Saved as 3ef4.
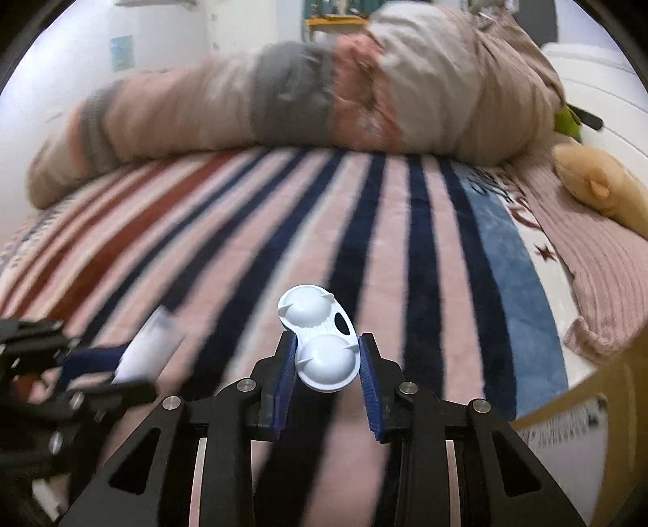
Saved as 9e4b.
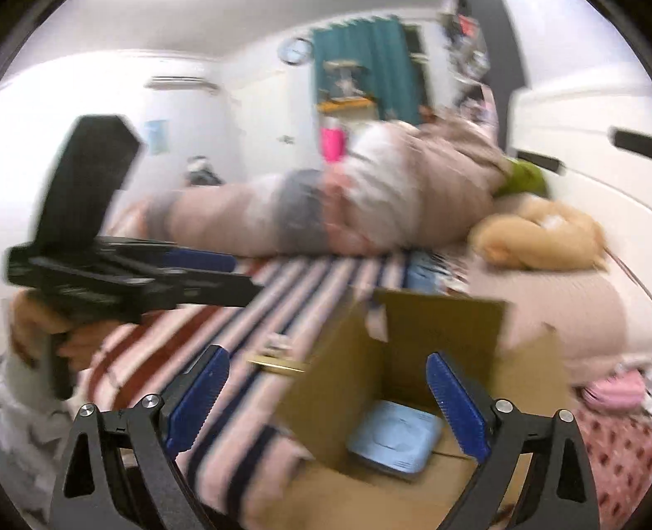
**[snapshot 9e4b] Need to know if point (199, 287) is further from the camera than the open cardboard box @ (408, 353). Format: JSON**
{"estimate": false}

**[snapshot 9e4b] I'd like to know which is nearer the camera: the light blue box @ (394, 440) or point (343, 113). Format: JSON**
{"estimate": "light blue box @ (394, 440)"}

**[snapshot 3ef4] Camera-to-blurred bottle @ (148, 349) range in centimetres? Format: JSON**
{"estimate_cm": 10.6}

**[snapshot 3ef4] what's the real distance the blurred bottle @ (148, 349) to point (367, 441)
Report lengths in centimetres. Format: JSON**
{"estimate_cm": 13.0}

